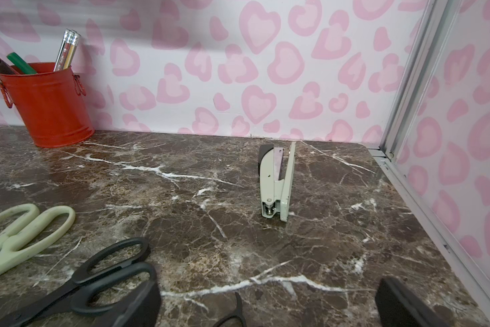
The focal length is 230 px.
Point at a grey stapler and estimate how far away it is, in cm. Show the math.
Location: (274, 188)
Edges: (259, 179), (292, 181)
Size in the image = √((292 - 259)² + (181 - 179)²) = 33 px
Actual size ≈ 4.5 cm
Distance = focal length · actual size / size in the image = 230 · 4.5 / 33 = 31.4 cm
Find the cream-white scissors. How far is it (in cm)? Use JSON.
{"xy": [20, 232], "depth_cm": 23.7}
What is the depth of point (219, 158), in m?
0.393
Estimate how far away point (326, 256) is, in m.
0.246
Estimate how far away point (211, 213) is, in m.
0.289
